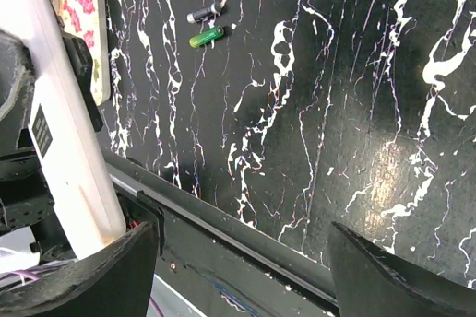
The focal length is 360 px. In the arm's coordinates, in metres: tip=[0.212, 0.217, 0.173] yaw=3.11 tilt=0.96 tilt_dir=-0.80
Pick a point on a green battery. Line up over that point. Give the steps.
Green battery: pixel (206, 37)
Spot straight below the gripper: (405, 168)
Error right in the picture ≈ -0.197 m
Error up in the picture ≈ 0.105 m
Picture right, in the arm's axes = (cos(yaw), sin(yaw)) = (cos(3.11), sin(3.11)) = (-1.000, 0.032)
Picture up, in the arm's axes = (-sin(yaw), cos(yaw)) = (-0.032, -1.000)
Move = error right × picture right + error up × picture up = -0.197 × (-1.000, 0.032) + 0.105 × (-0.032, -1.000) = (0.194, -0.111) m
Goal = tip + move = (0.212, 0.217) + (0.194, -0.111) = (0.406, 0.106) m
Distance to move = √(0.194² + (-0.111)²) = 0.224 m
Lined up before moving (within 0.02 m)? 0.224 ≥ 0.02, so no
